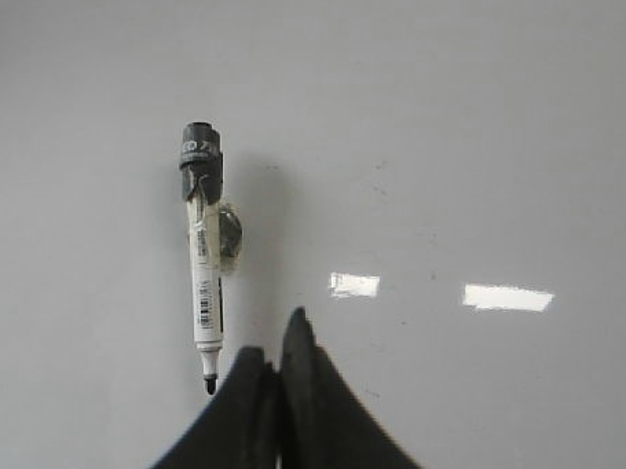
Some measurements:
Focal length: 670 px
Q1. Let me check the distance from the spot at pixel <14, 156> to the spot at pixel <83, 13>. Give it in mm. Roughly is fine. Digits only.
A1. 92

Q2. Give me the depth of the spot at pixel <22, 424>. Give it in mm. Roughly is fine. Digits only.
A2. 346

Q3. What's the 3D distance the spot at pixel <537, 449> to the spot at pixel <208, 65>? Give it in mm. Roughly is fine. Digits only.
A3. 272

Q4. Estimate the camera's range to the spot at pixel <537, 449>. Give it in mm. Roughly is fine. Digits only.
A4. 352

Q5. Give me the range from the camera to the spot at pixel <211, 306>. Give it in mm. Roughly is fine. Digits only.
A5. 336

